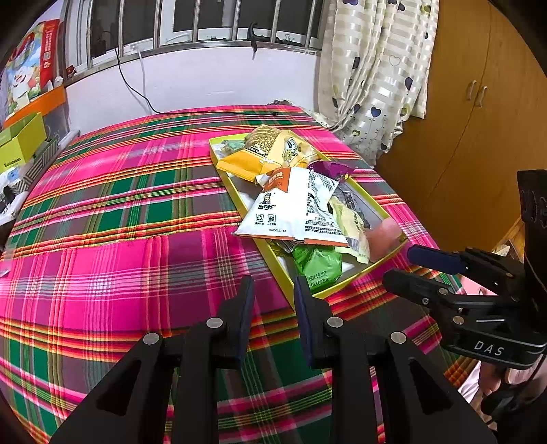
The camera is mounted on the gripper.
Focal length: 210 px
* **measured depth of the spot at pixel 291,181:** 6.6 inches
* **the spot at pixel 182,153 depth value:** 13.1 inches
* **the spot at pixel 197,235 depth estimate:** 8.6 inches
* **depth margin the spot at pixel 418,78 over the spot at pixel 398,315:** 15.2 inches
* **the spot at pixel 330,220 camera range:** 6.4 inches
